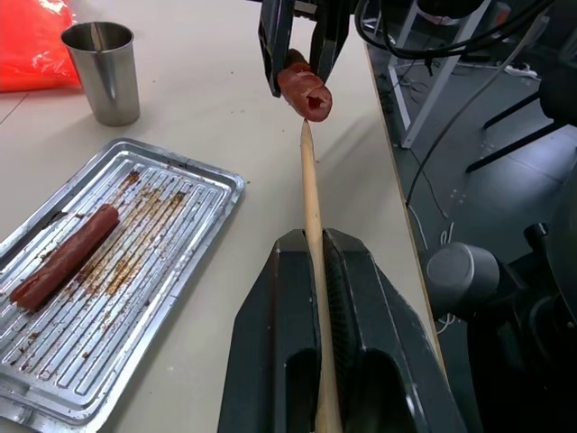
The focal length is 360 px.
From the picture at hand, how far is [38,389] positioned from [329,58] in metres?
0.26

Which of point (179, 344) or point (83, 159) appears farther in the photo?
point (83, 159)

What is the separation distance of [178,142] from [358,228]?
0.20 metres

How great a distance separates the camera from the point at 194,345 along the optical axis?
0.23 metres

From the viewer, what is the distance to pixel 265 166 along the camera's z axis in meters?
0.36

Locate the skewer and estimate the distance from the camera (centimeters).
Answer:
(313,217), 10.4 centimeters

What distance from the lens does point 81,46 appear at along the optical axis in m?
0.34

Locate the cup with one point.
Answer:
(102, 73)

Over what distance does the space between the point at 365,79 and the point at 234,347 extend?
500 millimetres

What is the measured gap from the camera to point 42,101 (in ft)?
1.27

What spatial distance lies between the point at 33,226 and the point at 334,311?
0.29m

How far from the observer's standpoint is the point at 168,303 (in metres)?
0.24

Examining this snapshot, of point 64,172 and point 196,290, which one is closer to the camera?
point 196,290

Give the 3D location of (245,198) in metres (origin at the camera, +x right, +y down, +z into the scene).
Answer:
(-0.037, -0.018, 0.327)

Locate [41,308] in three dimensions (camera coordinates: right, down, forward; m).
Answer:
(-0.163, 0.061, 0.236)

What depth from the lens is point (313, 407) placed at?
0.06m

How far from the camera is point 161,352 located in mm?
229

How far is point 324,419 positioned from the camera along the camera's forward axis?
65 mm

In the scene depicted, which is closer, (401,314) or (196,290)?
(401,314)

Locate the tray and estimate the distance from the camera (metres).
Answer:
(194, 185), 0.327 metres
